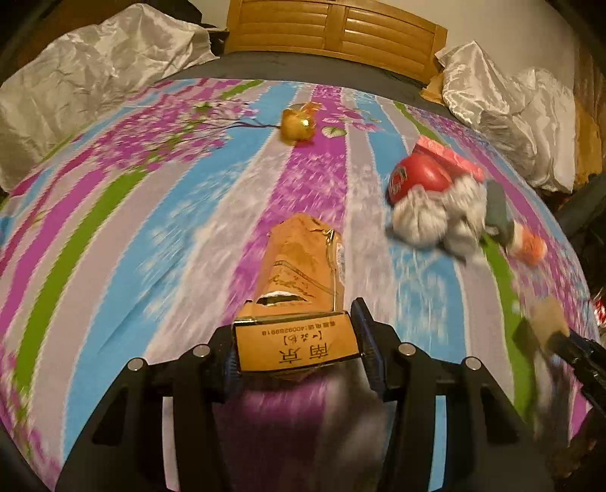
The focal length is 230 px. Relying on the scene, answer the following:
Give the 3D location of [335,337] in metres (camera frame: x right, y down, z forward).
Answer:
(0.012, 0.035, 0.090)

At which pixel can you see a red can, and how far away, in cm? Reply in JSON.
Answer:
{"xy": [417, 178], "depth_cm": 20.9}

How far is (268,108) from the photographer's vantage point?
39.4 cm

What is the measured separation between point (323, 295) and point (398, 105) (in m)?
0.752

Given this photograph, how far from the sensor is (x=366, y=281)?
0.173m

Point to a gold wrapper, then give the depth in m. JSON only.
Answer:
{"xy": [297, 125], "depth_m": 0.298}

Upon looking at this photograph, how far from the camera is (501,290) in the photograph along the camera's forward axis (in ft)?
0.606

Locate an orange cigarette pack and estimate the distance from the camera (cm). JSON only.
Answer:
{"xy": [299, 273], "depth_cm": 11.3}

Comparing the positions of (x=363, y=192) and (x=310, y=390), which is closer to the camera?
(x=310, y=390)

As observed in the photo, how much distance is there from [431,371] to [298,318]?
2.12 inches

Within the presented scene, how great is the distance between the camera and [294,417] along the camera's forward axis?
4.29 inches

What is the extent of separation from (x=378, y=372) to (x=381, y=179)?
257 millimetres

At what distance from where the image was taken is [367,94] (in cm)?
60.3

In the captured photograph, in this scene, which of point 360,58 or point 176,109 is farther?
point 360,58

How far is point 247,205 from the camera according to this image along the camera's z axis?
210mm

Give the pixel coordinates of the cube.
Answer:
[549,318]

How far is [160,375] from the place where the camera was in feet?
0.204

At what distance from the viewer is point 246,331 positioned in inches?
3.30

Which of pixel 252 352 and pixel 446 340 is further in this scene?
pixel 446 340

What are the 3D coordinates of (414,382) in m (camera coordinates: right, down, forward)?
(0.033, 0.040, 0.056)

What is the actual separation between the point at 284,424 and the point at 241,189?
207mm
